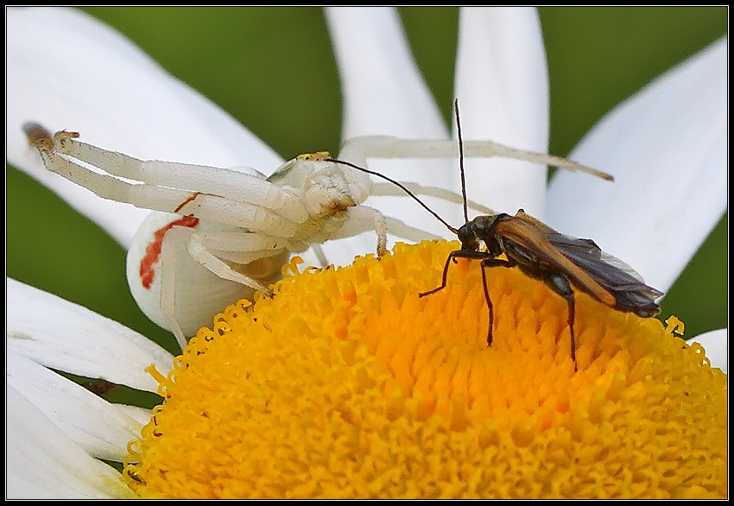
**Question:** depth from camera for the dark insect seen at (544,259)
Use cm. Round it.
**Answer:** 4

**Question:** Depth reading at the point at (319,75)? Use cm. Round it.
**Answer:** 6

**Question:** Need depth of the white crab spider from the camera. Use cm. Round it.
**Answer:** 5

